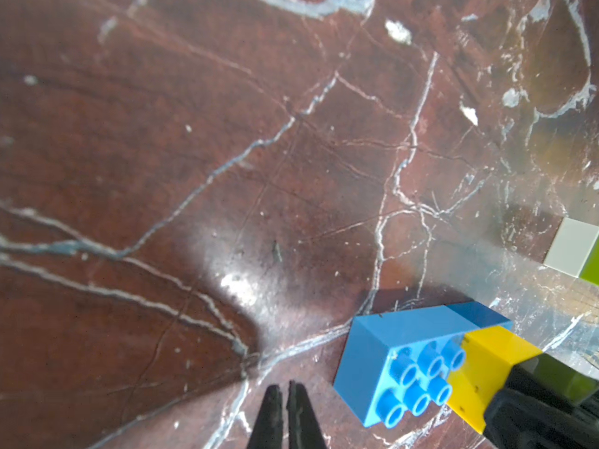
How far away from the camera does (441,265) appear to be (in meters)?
0.147

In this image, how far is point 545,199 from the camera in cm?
18.8

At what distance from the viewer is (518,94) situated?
0.137 meters

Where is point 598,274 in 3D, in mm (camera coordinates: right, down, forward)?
(179, 28, 197)

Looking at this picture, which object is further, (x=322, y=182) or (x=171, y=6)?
(x=322, y=182)

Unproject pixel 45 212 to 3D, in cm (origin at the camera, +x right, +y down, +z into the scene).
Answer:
(-5.0, -0.2, 5.8)

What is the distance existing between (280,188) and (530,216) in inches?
6.59

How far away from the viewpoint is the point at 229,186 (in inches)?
3.07

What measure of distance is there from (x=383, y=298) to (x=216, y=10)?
0.109 metres

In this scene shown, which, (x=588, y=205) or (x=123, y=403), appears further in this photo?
(x=588, y=205)

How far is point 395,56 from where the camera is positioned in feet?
0.308

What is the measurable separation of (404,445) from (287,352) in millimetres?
133

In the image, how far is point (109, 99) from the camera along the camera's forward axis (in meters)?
0.058

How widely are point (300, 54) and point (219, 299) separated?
6.4 centimetres

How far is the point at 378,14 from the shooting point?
86mm

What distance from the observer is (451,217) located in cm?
13.9

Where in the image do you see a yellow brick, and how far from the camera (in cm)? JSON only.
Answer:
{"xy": [485, 367], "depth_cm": 14.5}

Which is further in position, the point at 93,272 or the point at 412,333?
the point at 412,333
